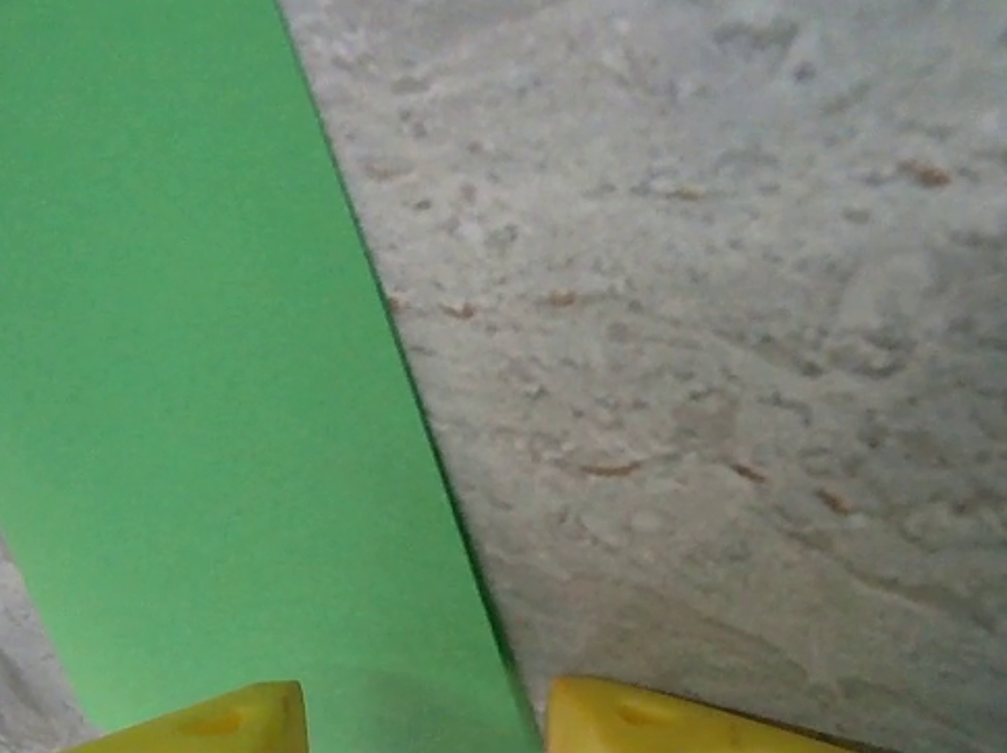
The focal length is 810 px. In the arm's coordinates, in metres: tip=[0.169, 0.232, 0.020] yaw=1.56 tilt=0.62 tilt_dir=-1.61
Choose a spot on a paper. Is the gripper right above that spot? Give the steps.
Paper: at (61, 102)
Spot straight below the gripper: (469, 679)
Gap right in the image: about -0.057 m
Gap up in the image: about 0.065 m
Image right, in the arm's axes = (cos(yaw), sin(yaw)) = (cos(1.56), sin(1.56)) = (0.011, 1.000)
Image up, in the arm's axes = (-sin(yaw), cos(yaw)) = (-1.000, 0.011)
Move = gap right * image right + gap up * image up = -0.057 * (0.011, 1.000) + 0.065 * (-1.000, 0.011) = (-0.066, -0.056) m
Goal = tip + move = (0.169, 0.232) + (-0.066, -0.056) = (0.103, 0.176) m
Distance to move = sqrt((-0.066)^2 + (-0.056)^2) = 0.087 m
Lined up (within 0.02 m)? 0.087 >= 0.02, so no
